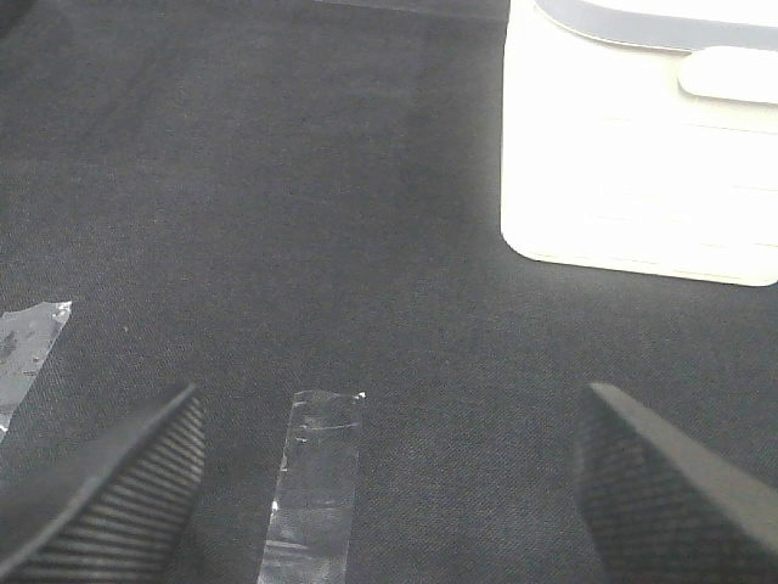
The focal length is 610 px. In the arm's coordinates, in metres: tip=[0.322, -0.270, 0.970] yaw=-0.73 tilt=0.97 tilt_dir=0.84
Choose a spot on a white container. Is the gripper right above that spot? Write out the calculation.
White container: pixel (637, 146)
Going straight down, the gripper lands: below the picture
Gap right in the picture ≈ 0.148 m
Gap up in the picture ≈ 0.217 m
Picture right, in the arm's axes = (cos(yaw), sin(yaw)) = (cos(-0.73), sin(-0.73)) = (0.745, -0.667)
Picture up, in the arm's axes = (-sin(yaw), cos(yaw)) = (0.667, 0.745)
Move = gap right · picture right + gap up · picture up = 0.148 · (0.745, -0.667) + 0.217 · (0.667, 0.745) = (0.255, 0.063) m
Goal = tip + move = (0.322, -0.270) + (0.255, 0.063) = (0.577, -0.207) m
Distance to move = √(0.255² + 0.063²) = 0.263 m
Lined up (within 0.02 m)? 0.263 ≥ 0.02, so no
